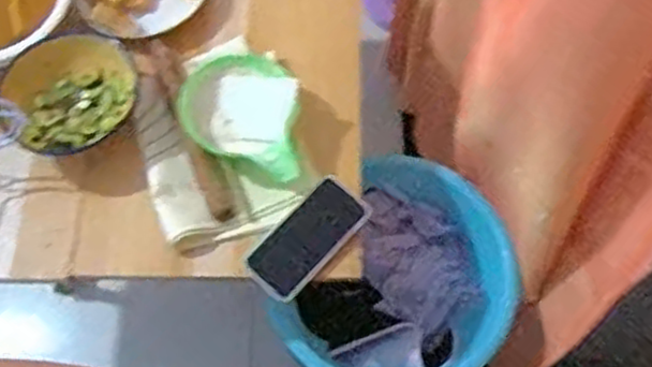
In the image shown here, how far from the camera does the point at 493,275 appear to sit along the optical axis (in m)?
1.084

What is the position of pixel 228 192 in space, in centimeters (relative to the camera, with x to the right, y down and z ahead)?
(-11.9, 1.1, 93.6)

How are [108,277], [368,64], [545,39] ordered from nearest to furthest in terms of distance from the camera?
[545,39], [108,277], [368,64]

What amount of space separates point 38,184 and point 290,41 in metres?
0.379

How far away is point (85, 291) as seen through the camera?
91.6 centimetres

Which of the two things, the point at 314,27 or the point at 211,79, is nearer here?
the point at 211,79

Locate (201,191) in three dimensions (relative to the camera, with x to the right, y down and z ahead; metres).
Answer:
(-0.154, 0.010, 0.940)

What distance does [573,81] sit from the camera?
26.19 inches

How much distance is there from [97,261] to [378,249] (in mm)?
392

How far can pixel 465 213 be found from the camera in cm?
111.5

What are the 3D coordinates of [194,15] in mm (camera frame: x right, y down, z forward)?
(-182, -233, 1047)

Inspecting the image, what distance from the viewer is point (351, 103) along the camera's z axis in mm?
1037

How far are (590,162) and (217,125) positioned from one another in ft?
1.507

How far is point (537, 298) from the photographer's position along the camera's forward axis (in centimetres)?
99.7

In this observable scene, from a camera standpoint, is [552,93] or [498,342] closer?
[552,93]

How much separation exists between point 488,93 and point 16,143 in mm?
573

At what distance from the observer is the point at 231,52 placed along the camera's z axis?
3.304 ft

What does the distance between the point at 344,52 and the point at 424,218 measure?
0.271 m

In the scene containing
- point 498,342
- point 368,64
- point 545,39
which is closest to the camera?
point 545,39

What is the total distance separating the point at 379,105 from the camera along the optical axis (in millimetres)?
1562

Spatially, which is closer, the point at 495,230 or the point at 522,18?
the point at 522,18

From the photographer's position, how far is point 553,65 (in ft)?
2.194

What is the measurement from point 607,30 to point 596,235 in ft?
0.971
